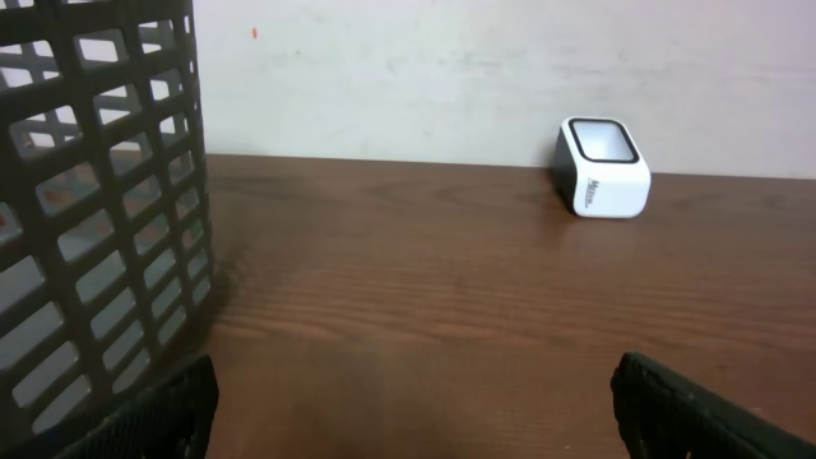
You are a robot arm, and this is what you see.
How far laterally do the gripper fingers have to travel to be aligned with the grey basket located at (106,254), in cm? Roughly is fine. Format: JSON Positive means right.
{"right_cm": -14}
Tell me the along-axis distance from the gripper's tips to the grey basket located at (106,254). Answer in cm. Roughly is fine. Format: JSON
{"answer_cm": 9}
